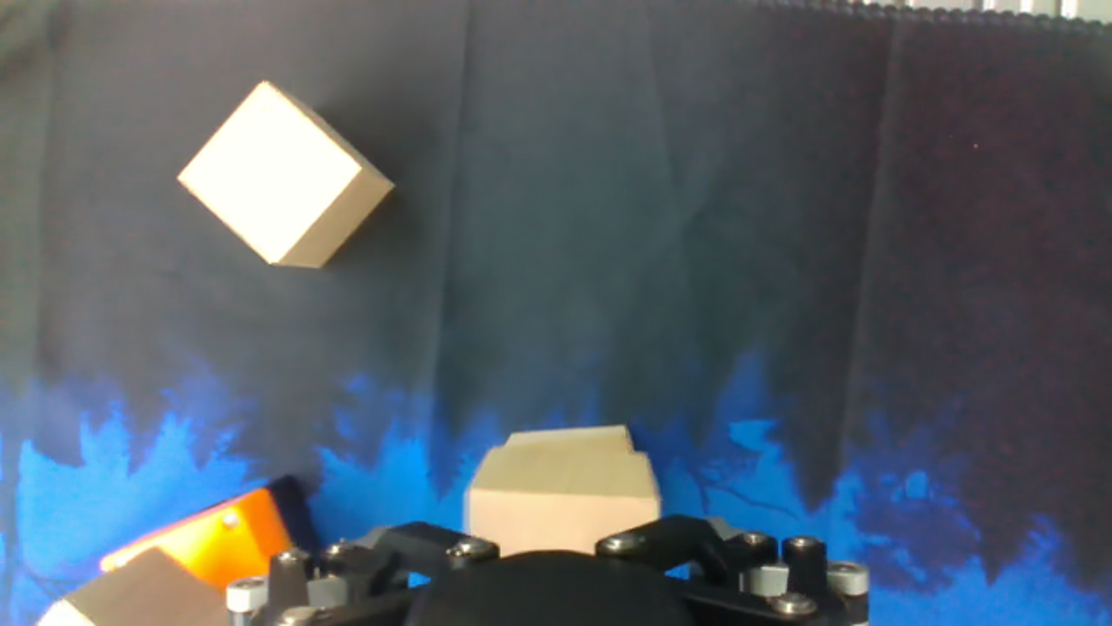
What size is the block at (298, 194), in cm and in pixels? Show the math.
True size ≈ 7.9 cm
Edge pixels: (223, 126), (346, 238)
Apparent size = √((346 - 223)² + (238 - 126)²) = 166 px
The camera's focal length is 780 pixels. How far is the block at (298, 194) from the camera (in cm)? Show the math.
Depth = focal length · true size / apparent size = 780 · 7.9 / 166 = 37.1 cm
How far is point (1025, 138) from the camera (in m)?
0.403
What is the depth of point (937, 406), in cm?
40.9
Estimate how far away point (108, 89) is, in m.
0.424
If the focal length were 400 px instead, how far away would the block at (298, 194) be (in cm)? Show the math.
Depth = focal length · true size / apparent size = 400 · 7.9 / 166 = 19.0 cm
